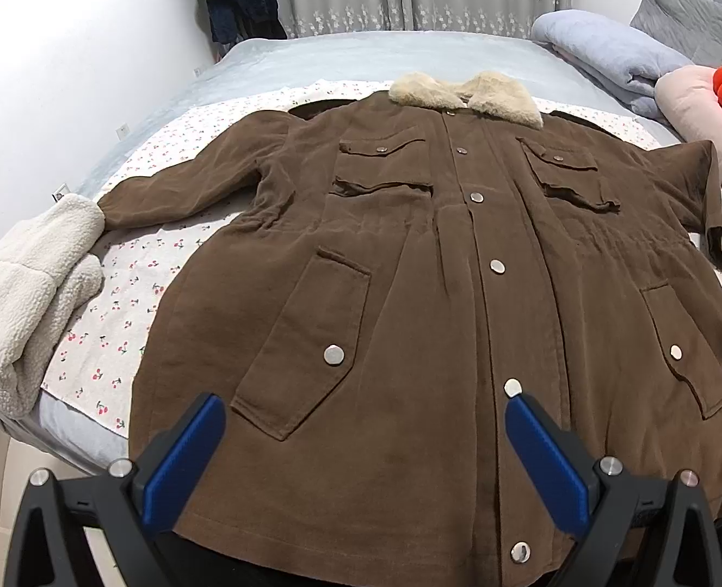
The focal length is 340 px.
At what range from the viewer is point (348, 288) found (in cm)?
26.0

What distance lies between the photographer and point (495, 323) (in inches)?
8.96

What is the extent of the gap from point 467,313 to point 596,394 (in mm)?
117

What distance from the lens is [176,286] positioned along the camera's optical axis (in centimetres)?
23.9

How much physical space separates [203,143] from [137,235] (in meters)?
0.258

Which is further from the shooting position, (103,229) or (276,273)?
(103,229)

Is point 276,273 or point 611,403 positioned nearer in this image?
point 611,403

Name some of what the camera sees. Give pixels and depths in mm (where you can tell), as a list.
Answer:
- cream fleece garment (14, 307)
- beige fur collar (466, 97): 485 mm
- large brown coat (422, 285): 256 mm
- cherry-print sheet (123, 307): 310 mm

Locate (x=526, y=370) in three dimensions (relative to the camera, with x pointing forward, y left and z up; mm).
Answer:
(204, -113, -52)

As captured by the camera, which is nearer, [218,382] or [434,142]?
[218,382]

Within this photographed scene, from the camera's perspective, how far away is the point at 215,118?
0.619 m

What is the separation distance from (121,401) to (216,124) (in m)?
0.580

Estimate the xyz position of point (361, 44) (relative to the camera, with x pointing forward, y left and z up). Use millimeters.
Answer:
(986, 3, 921)

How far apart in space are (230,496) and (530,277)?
277mm

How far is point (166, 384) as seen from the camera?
0.203 meters

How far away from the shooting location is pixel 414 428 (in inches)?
7.62

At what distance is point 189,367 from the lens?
0.697ft

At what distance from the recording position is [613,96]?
0.667 meters
